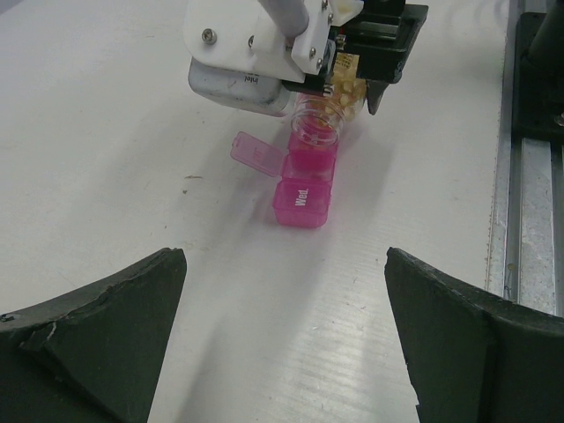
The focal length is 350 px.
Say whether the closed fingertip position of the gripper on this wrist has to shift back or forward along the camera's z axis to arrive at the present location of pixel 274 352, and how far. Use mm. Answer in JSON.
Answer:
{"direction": "forward", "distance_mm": 59}

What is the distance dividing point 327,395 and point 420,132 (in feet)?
0.738

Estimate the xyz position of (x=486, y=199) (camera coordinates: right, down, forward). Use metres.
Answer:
(0.152, -0.011, 0.255)

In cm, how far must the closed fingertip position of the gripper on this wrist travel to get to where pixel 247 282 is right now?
9.4

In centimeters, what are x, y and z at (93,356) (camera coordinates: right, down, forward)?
(-4.5, 3.4, 8.1)

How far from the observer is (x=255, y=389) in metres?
0.198

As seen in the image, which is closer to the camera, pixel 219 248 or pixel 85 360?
pixel 85 360

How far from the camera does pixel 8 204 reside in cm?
29.9

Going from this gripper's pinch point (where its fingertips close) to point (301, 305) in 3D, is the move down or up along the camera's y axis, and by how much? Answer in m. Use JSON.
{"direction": "down", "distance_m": 0.040}

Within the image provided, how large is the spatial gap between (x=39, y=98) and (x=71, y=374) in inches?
16.69

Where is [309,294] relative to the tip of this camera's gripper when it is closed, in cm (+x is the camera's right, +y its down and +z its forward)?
(1.8, 3.4, 7.7)

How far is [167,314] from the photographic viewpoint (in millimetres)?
131

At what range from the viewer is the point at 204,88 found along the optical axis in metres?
0.139

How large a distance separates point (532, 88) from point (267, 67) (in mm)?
306

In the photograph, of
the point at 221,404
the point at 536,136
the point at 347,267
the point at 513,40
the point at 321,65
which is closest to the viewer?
the point at 321,65

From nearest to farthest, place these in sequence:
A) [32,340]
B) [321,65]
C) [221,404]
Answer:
[32,340] → [321,65] → [221,404]

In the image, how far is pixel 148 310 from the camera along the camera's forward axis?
0.368ft

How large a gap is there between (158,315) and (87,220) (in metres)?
0.199

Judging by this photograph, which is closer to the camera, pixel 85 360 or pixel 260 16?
pixel 85 360

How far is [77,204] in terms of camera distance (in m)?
0.291

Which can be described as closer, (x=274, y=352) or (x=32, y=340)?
(x=32, y=340)

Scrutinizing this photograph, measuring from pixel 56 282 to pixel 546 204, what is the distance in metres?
0.364

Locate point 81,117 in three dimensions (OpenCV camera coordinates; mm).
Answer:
(-211, -102, 359)

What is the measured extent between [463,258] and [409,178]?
0.246ft

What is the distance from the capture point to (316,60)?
0.110 metres

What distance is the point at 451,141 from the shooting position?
29.1 centimetres

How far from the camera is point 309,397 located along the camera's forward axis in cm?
19.3
